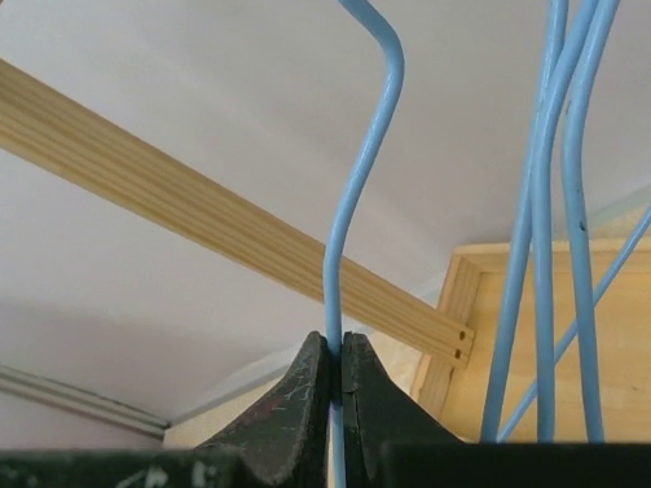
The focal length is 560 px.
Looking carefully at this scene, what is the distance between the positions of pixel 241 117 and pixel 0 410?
0.681 m

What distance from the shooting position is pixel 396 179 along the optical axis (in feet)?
2.051

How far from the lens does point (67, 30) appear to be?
1.637 feet

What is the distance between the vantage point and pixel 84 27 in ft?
1.628

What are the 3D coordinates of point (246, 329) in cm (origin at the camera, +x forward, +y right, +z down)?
(85.2, -11.8, 13.0)

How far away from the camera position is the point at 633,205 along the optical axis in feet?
1.957

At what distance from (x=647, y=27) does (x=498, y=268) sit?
0.957ft

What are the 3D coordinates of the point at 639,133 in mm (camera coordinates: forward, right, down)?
(559, 324, -114)

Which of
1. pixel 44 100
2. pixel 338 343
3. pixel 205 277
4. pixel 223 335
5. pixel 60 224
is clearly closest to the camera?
pixel 338 343

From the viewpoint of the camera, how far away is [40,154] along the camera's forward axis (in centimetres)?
36.3

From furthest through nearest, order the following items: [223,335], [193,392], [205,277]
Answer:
[193,392] > [223,335] > [205,277]

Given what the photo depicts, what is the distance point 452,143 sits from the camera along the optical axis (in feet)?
1.918

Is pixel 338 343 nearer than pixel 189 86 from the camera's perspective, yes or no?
Yes

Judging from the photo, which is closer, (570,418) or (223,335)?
(570,418)

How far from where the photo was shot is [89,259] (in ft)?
2.389

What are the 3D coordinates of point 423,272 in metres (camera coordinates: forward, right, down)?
(0.748, 0.133, 0.039)

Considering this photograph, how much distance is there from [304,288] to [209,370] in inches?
20.16

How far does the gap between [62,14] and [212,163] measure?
0.629ft

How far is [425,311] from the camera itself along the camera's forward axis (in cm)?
58.9

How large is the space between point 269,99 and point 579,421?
1.400ft

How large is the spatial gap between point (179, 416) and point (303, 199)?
1.948 ft

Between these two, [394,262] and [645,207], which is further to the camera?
[394,262]

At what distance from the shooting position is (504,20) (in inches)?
18.95
